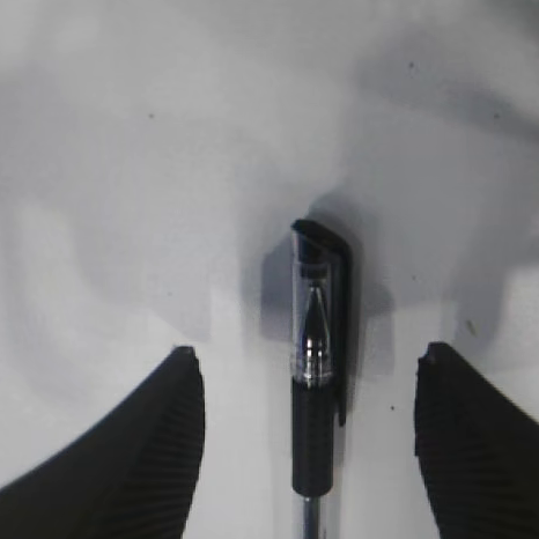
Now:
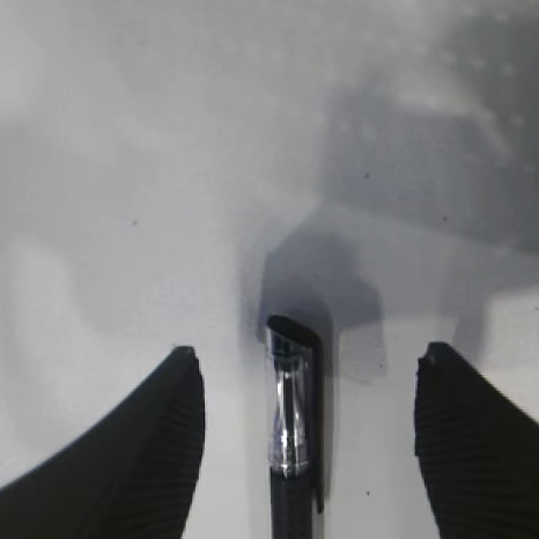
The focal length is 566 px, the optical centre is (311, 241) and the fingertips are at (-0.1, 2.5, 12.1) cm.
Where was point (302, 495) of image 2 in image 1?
[325, 406]
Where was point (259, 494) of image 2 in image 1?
[279, 404]
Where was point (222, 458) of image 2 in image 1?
[239, 374]
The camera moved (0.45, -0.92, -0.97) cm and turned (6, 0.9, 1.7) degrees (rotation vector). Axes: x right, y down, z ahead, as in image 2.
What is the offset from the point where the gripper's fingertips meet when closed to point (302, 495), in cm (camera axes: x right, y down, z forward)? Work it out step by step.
Same point in image 1: (325, 406)
Lens distortion: small
Corrected for the turn = (325, 406) rotated by (-6, -0.9, -1.7) degrees = (322, 472)
Shift in y = 472 - 495 = -23 px
Pixels from centre = 472 - 241 = 231 px
Depth = (focal length * move down - pixels from centre * move ahead) / shift = (566 * (-0.92) - 231 * (-0.97)) / (-23) = (-520.72 - (-224.07)) / (-23) = -296.65 / (-23) = 12.9 cm
Right of the camera = (x - centre x) * depth / focal length = (302 - 311) * 12.9 / 566 = -0.2 cm
Down from the camera = (y - centre y) * depth / focal length = (495 - 241) * 12.9 / 566 = 5.8 cm
From the fingertips = (right, down, depth) - fingertips = (-0.2, 5.8, 12.9) - (-0.1, 2.5, 12.1) = (-0.1, 3.3, 0.8) cm
Between the fingers? no
